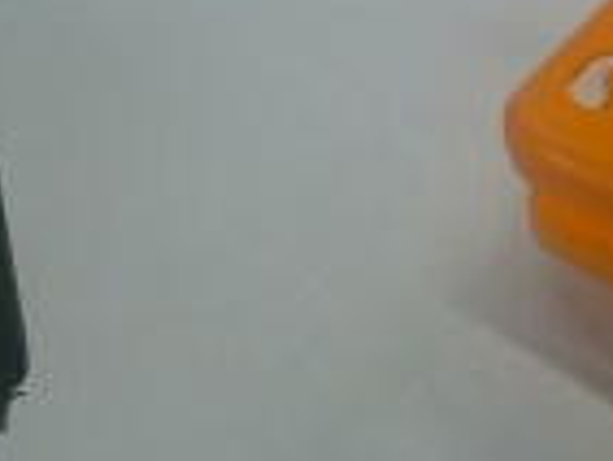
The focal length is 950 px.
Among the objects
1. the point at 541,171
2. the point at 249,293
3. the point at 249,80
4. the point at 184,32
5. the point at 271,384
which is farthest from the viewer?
the point at 184,32

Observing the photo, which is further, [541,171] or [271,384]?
[271,384]

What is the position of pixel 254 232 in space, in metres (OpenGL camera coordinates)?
(-0.012, 0.000, -0.242)

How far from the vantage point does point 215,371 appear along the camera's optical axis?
21.6 centimetres

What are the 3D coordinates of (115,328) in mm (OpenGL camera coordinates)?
(-45, -23, -233)

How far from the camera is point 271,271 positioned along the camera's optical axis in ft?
0.758

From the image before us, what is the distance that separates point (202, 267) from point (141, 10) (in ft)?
0.423

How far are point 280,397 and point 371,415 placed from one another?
0.021 metres

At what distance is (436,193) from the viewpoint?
0.764 feet

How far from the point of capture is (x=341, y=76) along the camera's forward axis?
0.275 meters

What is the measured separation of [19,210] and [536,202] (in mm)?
155

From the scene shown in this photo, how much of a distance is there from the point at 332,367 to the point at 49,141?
13.3cm

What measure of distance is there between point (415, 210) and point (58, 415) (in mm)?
94

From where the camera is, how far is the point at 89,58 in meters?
0.320

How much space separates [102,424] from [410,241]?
80 mm

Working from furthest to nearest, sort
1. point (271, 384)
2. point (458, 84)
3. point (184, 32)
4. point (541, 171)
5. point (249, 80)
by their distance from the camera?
point (184, 32)
point (249, 80)
point (458, 84)
point (271, 384)
point (541, 171)

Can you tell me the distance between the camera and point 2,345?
8.5cm

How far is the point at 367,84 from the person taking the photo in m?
0.270

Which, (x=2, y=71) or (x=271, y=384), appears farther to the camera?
(x=2, y=71)

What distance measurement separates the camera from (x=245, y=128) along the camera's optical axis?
0.272m

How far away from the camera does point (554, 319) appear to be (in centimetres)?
19.8

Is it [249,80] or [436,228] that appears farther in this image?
[249,80]

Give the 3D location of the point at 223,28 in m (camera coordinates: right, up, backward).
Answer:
(-0.026, 0.066, -0.310)
